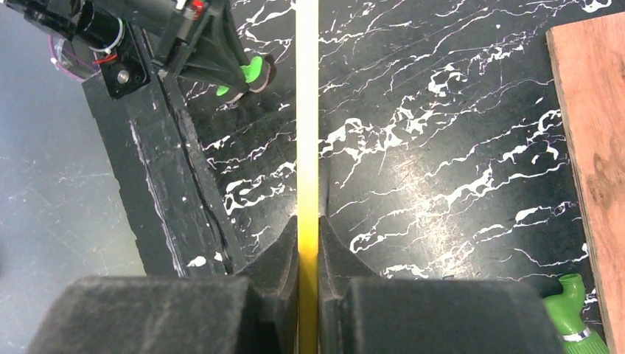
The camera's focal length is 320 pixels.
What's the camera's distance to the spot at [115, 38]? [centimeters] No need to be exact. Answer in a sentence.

The spot at [115, 38] appears at a camera distance of 48 cm.

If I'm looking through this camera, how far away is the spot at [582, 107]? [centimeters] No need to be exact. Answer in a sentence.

Seen from the camera, the spot at [582, 107] lies at a depth of 35 cm.

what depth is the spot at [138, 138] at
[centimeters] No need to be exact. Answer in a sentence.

The photo places the spot at [138, 138] at a depth of 48 cm.

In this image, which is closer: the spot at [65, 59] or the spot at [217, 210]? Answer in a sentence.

For the spot at [65, 59] versus the spot at [217, 210], closer to the camera is the spot at [217, 210].

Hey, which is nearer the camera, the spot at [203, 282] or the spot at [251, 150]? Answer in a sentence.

From the camera's viewpoint, the closer of the spot at [203, 282] and the spot at [251, 150] is the spot at [203, 282].

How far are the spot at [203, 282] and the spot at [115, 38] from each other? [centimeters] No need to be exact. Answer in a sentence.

A straight line from the spot at [203, 282] to the spot at [115, 38] would be 57 cm long.

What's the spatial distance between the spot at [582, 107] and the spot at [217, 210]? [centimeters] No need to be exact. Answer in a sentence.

Measured point to point, the spot at [582, 107] and the spot at [217, 210] are 46 cm apart.

